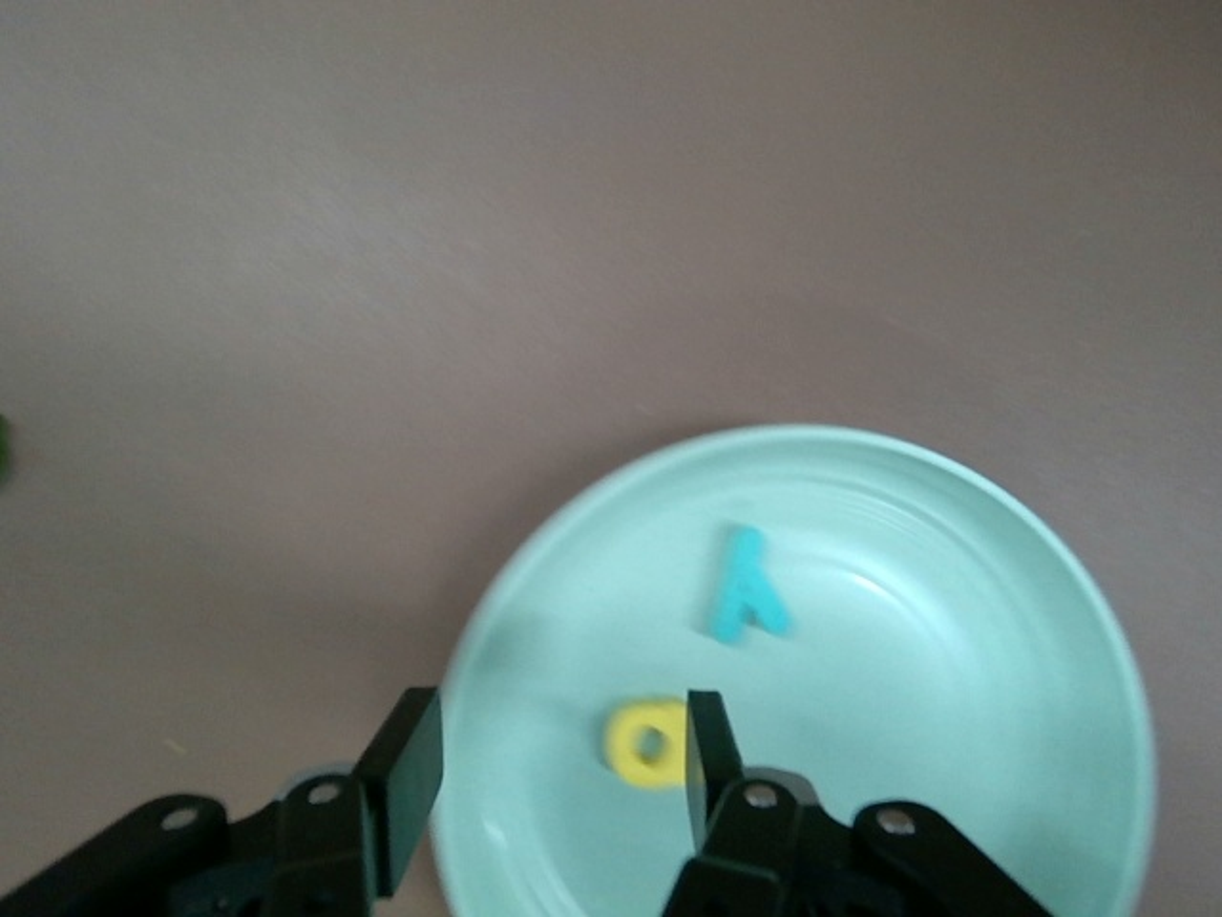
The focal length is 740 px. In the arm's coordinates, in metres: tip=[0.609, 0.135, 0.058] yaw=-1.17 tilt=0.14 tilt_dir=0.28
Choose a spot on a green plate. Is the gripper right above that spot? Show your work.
Green plate: pixel (951, 669)
Spot straight below the gripper: (574, 668)
Gap right in the picture ≈ 0.112 m
Gap up in the picture ≈ -0.002 m
Picture right, in the arm's axes = (cos(yaw), sin(yaw)) = (cos(-1.17), sin(-1.17)) = (0.390, -0.921)
Picture up, in the arm's axes = (-sin(yaw), cos(yaw)) = (0.921, 0.390)
Move = gap right × picture right + gap up × picture up = 0.112 × (0.390, -0.921) + (-0.002) × (0.921, 0.390) = (0.042, -0.104) m
Goal = tip + move = (0.609, 0.135) + (0.042, -0.104) = (0.651, 0.031) m
Length of the move = √(0.042² + (-0.104)²) = 0.112 m
Lined up (within 0.02 m)? 0.112 ≥ 0.02, so no
